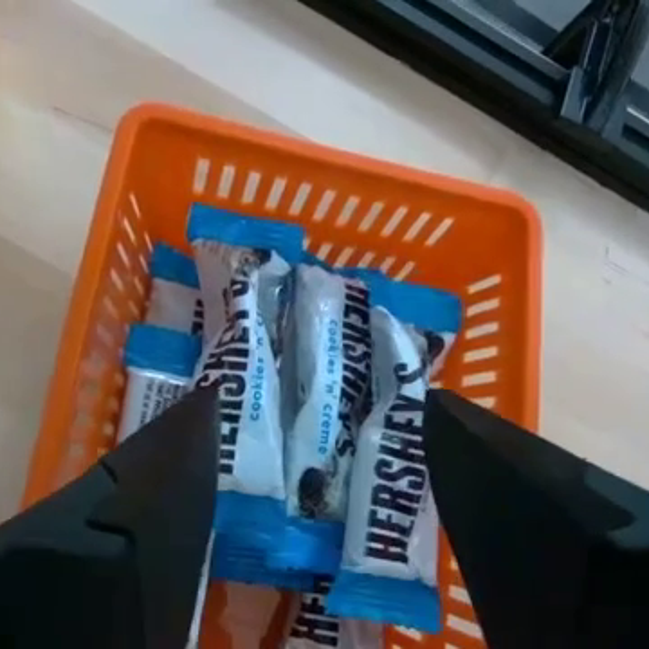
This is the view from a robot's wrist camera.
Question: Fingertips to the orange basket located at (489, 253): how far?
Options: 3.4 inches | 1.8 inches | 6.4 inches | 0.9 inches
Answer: 3.4 inches

